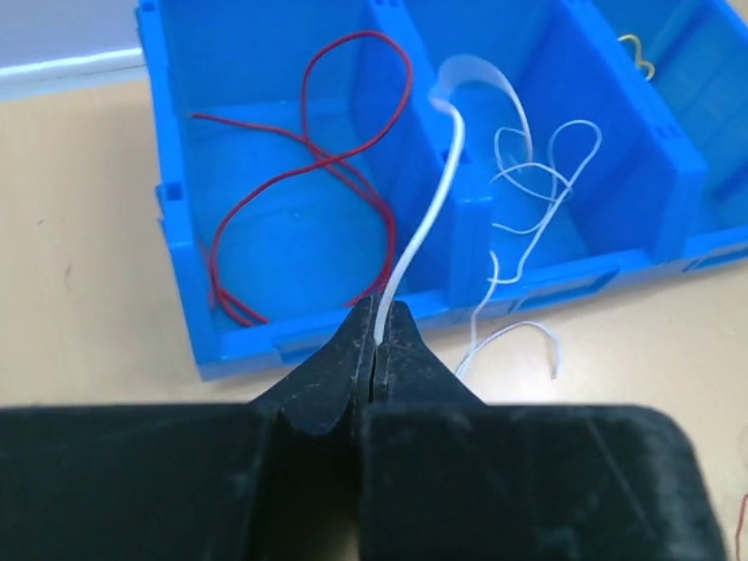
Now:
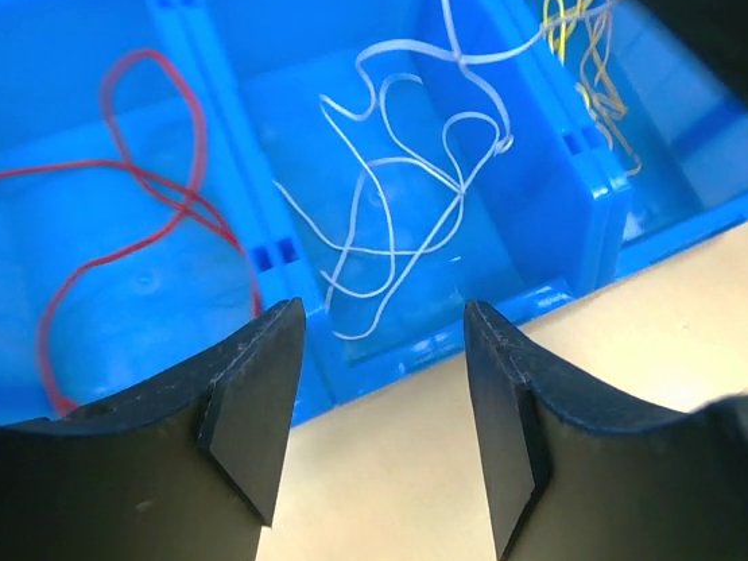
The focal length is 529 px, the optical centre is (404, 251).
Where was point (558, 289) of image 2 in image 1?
[639, 255]
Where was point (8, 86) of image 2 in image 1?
[240, 53]
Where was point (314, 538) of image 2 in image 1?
hidden
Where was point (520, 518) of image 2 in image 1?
on the gripper
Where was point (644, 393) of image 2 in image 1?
[701, 374]
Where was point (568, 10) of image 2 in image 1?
hidden
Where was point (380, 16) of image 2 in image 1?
[497, 65]
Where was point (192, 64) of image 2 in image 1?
[399, 40]
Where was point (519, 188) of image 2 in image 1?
[607, 182]
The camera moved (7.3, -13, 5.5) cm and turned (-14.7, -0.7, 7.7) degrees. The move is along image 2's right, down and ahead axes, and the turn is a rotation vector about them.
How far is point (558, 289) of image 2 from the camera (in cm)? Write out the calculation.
Same point in image 1: (639, 255)
Lens distortion: small
Corrected for the turn = (639, 255) rotated by (14.7, 0.7, -7.7) degrees = (645, 82)
Disparity in y = 82 - 289 = -207 px
Pixels from centre = 82 - 251 = -169 px
Depth = (focal length × move down - pixels from centre × move ahead) / disparity = (529 × (-13) - (-169) × 5.5) / (-207) = (-6877 - (-929.5)) / (-207) = -5947.5 / (-207) = 28.7 cm
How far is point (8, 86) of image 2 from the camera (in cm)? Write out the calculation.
Same point in image 1: (240, 53)
Lens distortion: small
Corrected for the turn = (240, 53) rotated by (14.7, 0.7, -7.7) degrees = (187, -92)
Disparity in x = 187 - 8 = 179 px
Pixels from centre = 187 - 404 = -217 px
Depth = (focal length × move right - pixels from centre × move ahead) / disparity = (529 × 7.3 - (-217) × 5.5) / 179 = (3861.7 - (-1193.5)) / 179 = 5055.2 / 179 = 28.2 cm
